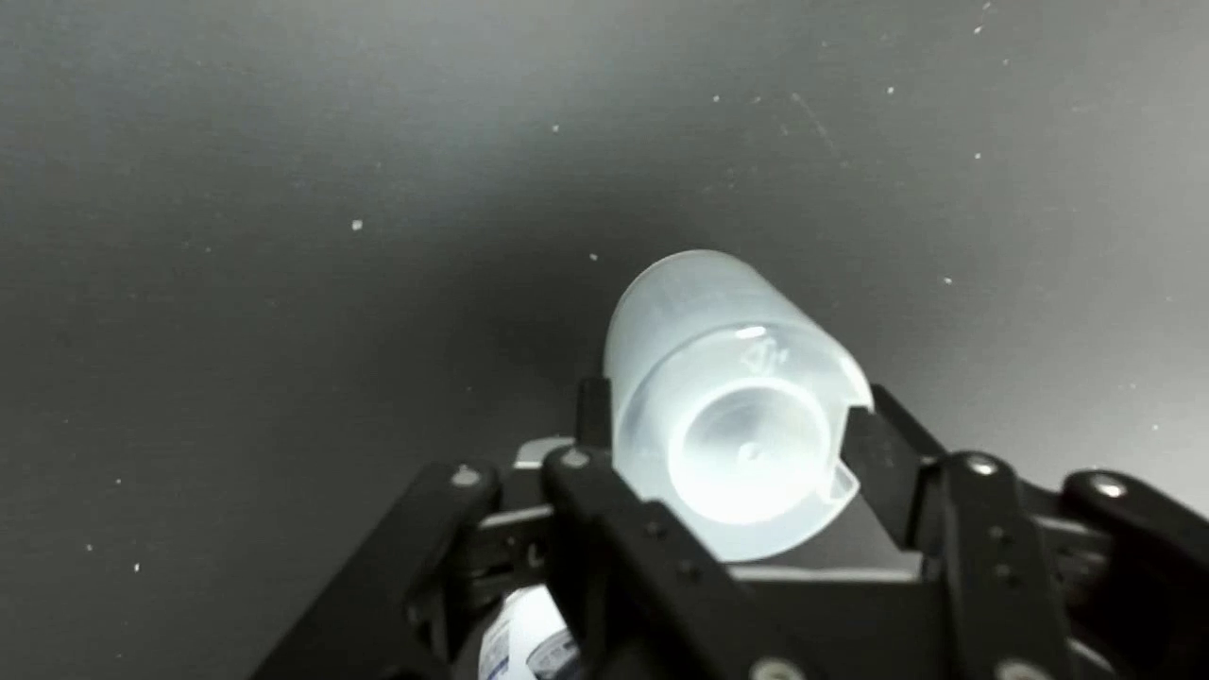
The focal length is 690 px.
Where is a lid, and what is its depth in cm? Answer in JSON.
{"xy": [727, 407], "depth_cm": 14.9}
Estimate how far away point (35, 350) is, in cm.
17.3
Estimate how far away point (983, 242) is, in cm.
19.6
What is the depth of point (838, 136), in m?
0.18
